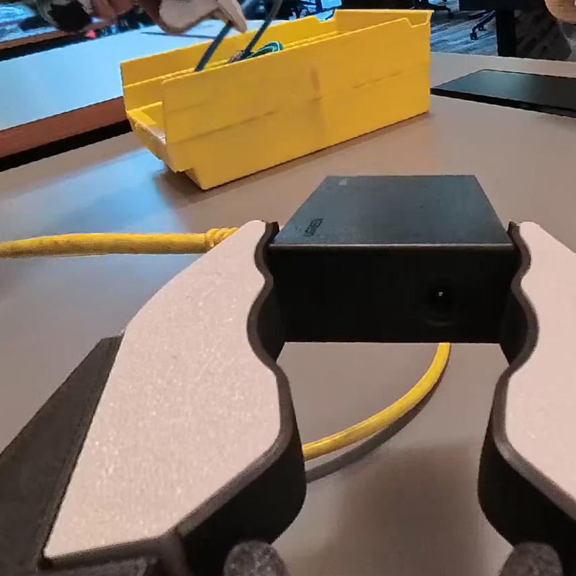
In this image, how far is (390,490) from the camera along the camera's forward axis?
0.20 meters

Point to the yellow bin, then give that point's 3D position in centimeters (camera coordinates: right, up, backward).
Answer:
(293, 96), at (1.3, 17.9, -50.1)

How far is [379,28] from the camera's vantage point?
0.50 m

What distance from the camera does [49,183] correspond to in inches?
26.02

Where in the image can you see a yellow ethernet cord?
[96, 244]

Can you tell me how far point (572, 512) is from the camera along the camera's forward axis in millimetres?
61

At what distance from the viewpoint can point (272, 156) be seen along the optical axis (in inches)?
20.73

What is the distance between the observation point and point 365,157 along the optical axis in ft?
1.65

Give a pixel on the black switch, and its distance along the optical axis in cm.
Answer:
[394, 247], 11.1 cm
